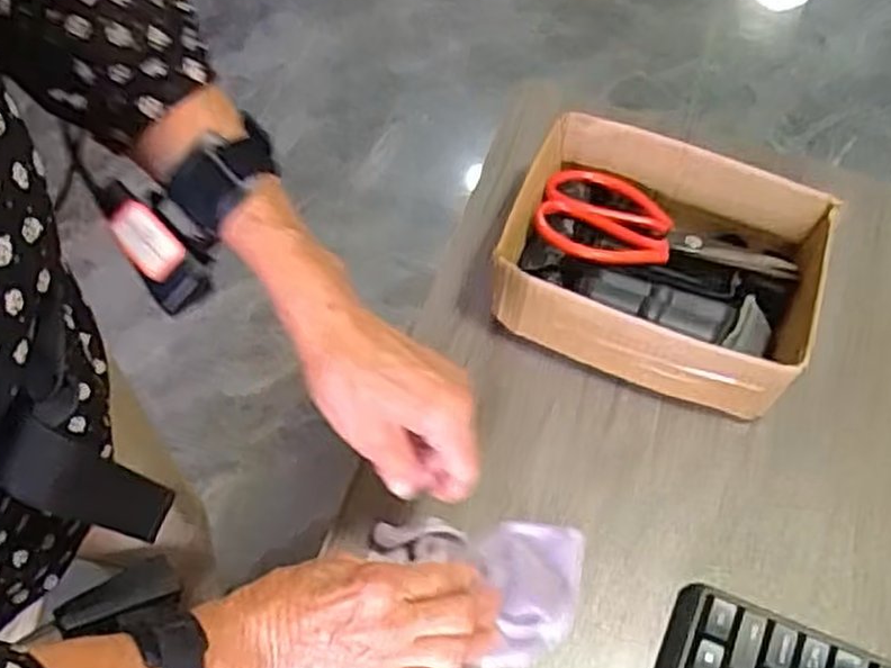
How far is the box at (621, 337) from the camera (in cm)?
62.6
